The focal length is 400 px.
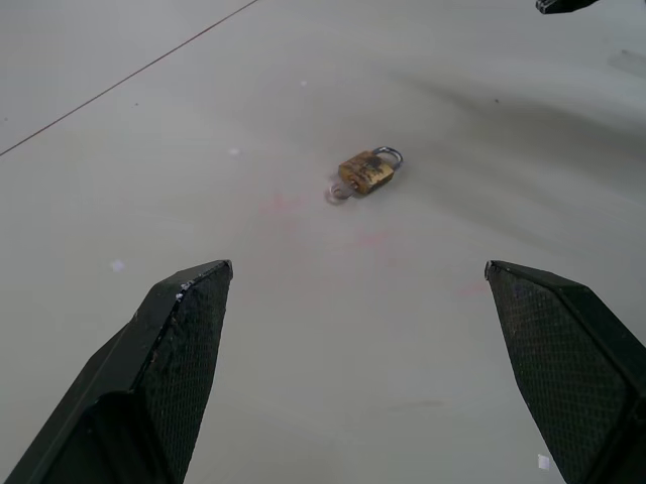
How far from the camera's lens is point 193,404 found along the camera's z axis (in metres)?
0.071

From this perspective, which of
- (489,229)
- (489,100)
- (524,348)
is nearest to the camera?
(524,348)

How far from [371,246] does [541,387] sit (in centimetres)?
12.6

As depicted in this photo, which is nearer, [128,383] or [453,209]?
[128,383]

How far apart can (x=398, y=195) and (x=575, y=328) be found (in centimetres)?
16.1

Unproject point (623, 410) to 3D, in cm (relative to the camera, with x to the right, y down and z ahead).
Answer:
(4.4, 2.5, 5.7)

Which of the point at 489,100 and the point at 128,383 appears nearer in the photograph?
the point at 128,383

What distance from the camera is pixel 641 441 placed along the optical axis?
2.19 inches

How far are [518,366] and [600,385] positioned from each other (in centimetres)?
2.4

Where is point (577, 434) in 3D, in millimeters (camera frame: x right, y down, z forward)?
(43, 32, 66)

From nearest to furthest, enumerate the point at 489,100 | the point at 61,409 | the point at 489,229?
1. the point at 61,409
2. the point at 489,229
3. the point at 489,100

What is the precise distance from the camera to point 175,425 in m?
0.065

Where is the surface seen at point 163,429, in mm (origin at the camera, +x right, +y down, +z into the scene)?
(-25, 29, 62)

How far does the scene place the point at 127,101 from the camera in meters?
0.268

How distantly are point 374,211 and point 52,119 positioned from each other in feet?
0.705

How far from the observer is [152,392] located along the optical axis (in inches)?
2.37

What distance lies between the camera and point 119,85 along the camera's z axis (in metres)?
0.279

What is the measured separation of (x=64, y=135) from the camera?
24.3 centimetres

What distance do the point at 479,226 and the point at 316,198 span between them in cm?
9.0

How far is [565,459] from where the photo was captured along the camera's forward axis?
68mm

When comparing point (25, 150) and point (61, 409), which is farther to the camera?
point (25, 150)

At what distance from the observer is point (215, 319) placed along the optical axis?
0.087 m

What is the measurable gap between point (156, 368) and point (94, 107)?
0.858 feet
